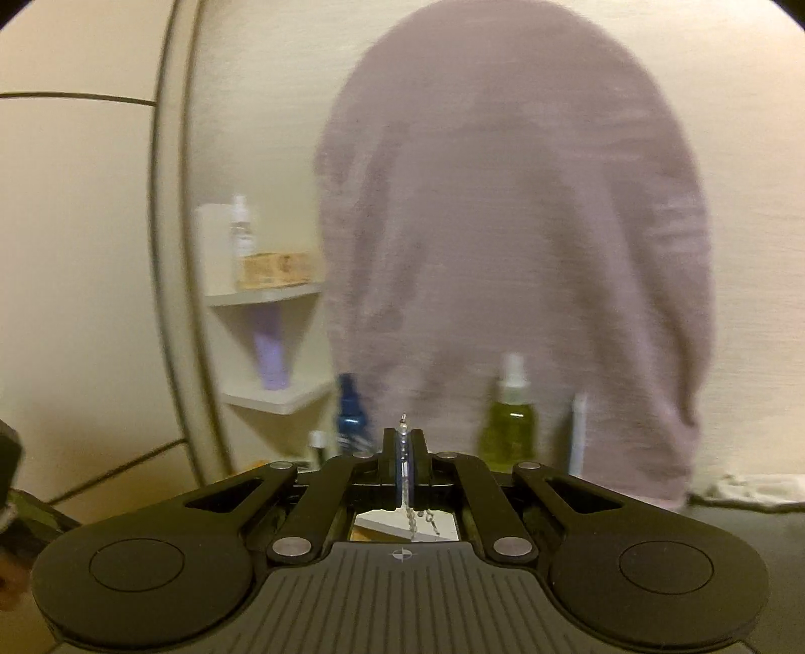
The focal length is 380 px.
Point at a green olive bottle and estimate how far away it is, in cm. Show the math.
Position in the image: (507, 436)
Edge pixels: (489, 411), (538, 415)
Span in pixels = √((538 − 489)² + (415 − 411)²) = 49 px
Real span ≈ 4.8 cm
Depth = focal length × real span ÷ span in pixels = 380 × 4.8 ÷ 49 = 37.2 cm
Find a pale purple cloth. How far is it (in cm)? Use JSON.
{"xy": [512, 196], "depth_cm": 32.8}
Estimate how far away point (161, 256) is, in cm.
56.4
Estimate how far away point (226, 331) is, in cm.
47.5
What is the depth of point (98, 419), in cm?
46.6
